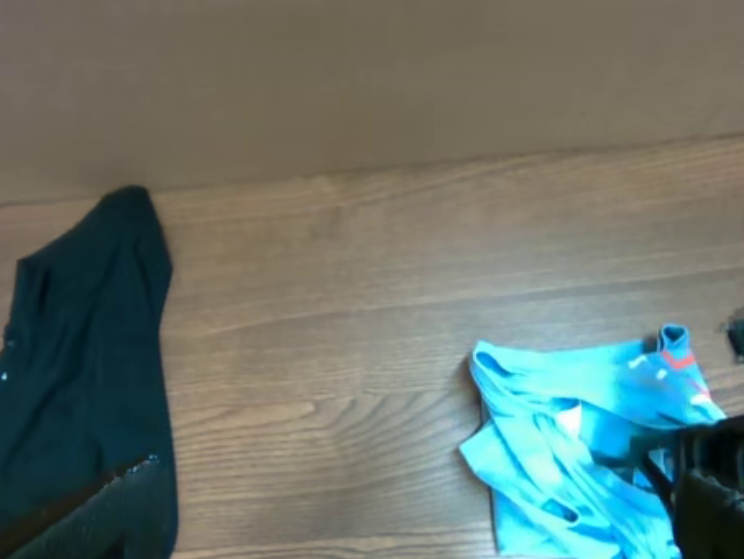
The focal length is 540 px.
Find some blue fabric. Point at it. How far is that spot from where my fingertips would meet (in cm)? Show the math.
Where the fingertips would meet: at (420, 486), depth ≈ 9.5 cm
Blue fabric: at (582, 400), depth ≈ 46.3 cm
Ahead = object depth - fingertip depth = 46.3 - 9.5 = 36.8 cm
Right of the fingertips ≈ 13.7 cm
Down from the fingertips ≈ 5.6 cm
Straight-line distance = √(ahead² + right² + down²) = √(36.8² + 13.7² + 5.6²) = 39.7 cm
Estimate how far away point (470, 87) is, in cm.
47.7
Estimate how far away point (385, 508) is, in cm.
47.8
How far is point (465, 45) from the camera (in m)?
0.423
